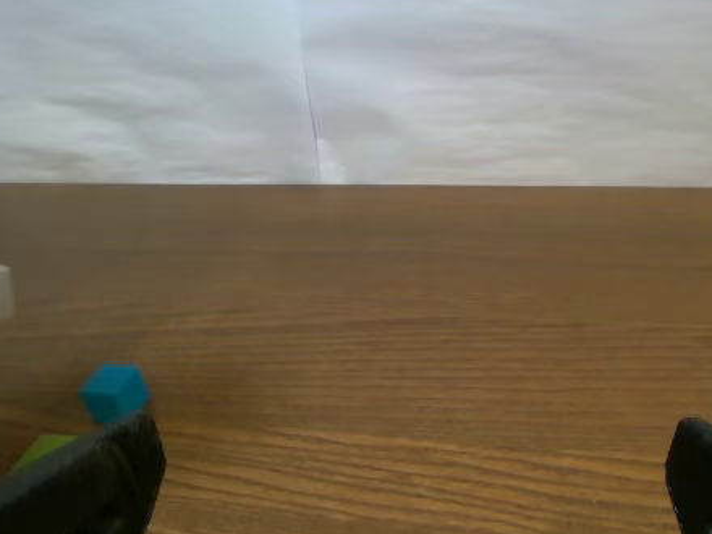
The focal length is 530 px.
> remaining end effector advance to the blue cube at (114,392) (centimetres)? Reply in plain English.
In the pointing direction, the distance still to close between the jaws and the blue cube at (114,392) is 17.9cm.
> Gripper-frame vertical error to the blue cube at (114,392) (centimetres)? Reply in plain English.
The up/down offset of the blue cube at (114,392) from the tool axis, in the gripper's frame, is 14.5cm down.
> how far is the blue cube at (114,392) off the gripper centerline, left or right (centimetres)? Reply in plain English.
The left-right offset of the blue cube at (114,392) with respect to the end effector is 19.0cm left.
